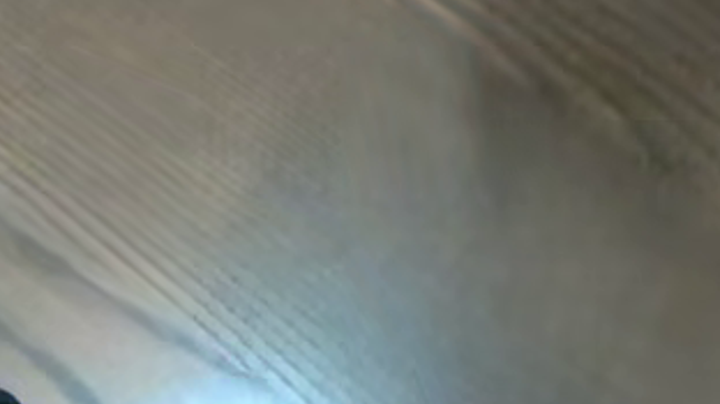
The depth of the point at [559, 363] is 34 cm.
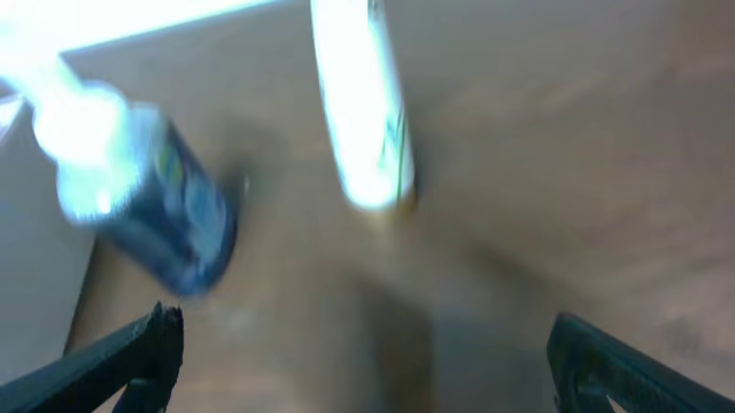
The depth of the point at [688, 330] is 19 cm.
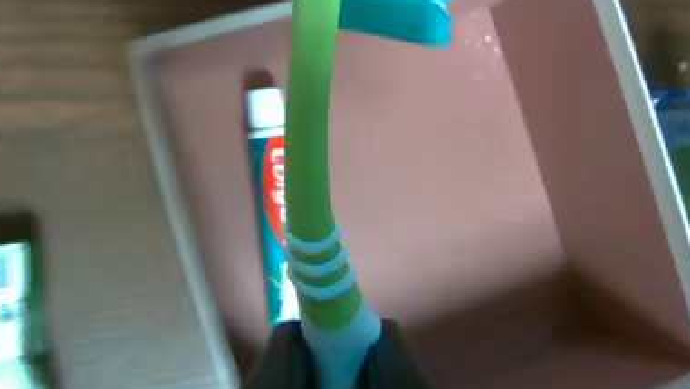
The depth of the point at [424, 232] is 31 cm.
